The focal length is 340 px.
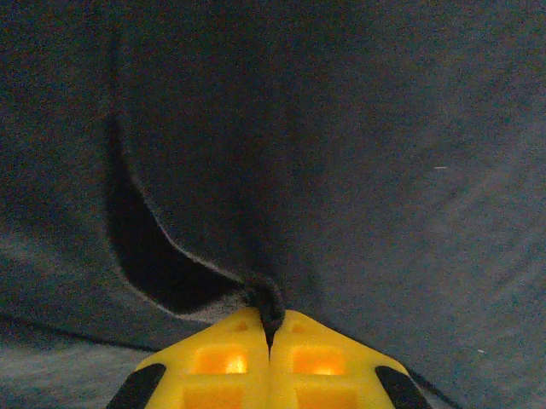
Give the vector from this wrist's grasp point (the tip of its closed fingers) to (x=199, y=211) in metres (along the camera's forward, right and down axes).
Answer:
(0.023, -0.025, -0.033)

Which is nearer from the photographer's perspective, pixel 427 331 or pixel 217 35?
pixel 217 35

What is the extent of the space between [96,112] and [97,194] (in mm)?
25

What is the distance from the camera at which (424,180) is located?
151 mm

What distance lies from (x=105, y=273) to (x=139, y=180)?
3.4 centimetres

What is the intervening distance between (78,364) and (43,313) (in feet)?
0.086

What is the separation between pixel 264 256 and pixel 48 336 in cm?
8.0

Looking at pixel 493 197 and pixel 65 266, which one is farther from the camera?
pixel 493 197

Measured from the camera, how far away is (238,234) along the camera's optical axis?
12.5 cm

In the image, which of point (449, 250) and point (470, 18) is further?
point (449, 250)

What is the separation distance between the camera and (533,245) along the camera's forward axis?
0.660ft

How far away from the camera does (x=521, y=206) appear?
185 mm

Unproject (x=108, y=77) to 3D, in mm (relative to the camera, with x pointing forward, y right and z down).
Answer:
(94, -45, -37)

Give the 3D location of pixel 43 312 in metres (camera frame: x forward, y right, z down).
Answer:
(0.109, -0.073, 0.034)

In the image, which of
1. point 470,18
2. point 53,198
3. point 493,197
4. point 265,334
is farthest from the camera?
point 493,197

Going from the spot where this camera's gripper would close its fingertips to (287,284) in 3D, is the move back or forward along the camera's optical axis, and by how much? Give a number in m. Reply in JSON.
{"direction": "forward", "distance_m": 0.047}

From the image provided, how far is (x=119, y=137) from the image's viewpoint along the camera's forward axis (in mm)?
100

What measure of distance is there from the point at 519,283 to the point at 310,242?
0.534ft

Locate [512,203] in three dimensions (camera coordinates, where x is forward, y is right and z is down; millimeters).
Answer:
(181, 133, -2)

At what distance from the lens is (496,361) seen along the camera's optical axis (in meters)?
0.233

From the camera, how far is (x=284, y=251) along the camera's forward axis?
13.5 cm

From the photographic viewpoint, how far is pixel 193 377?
6.0 centimetres

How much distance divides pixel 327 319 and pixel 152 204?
95 mm

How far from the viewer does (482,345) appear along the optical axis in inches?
8.61

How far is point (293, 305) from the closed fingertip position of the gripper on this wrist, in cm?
5.4

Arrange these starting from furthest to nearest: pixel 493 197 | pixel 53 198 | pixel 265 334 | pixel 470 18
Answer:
pixel 493 197 > pixel 470 18 > pixel 53 198 > pixel 265 334

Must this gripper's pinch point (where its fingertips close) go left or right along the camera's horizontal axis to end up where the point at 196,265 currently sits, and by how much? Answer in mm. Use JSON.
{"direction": "left", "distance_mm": 26}
